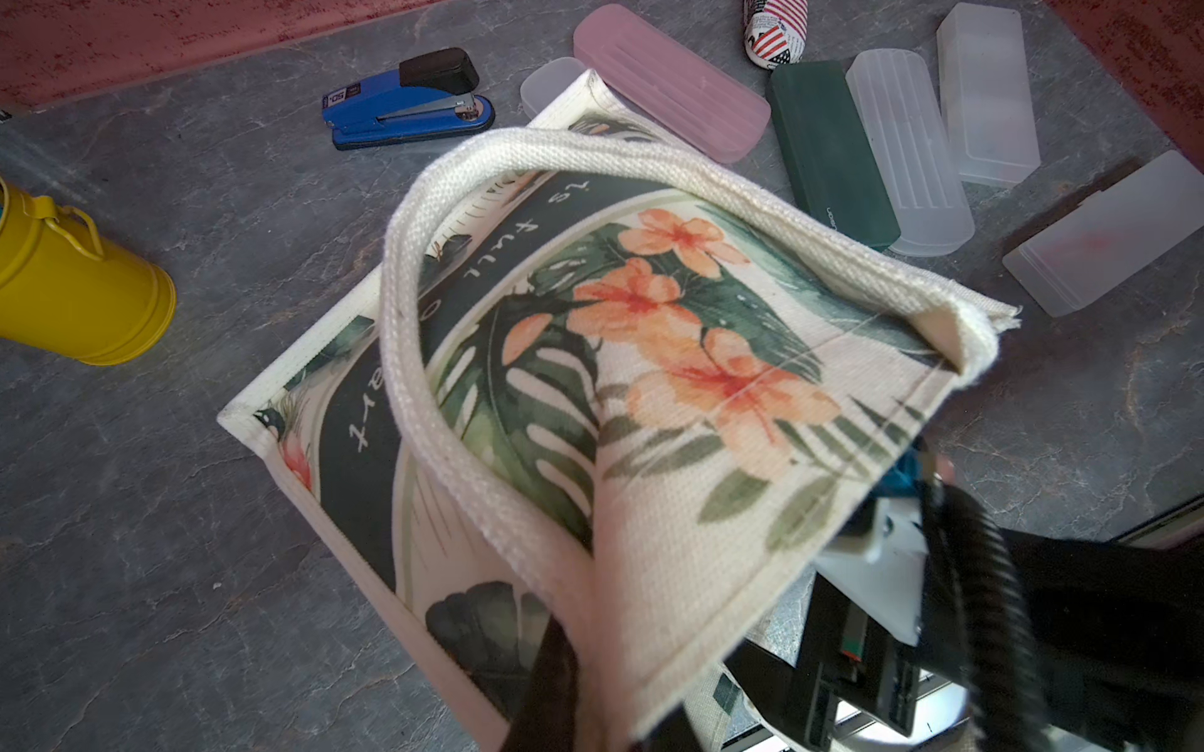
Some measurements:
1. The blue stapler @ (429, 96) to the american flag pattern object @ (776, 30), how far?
34.6 centimeters
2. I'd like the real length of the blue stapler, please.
14.5 centimeters
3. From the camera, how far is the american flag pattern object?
42.4 centimeters
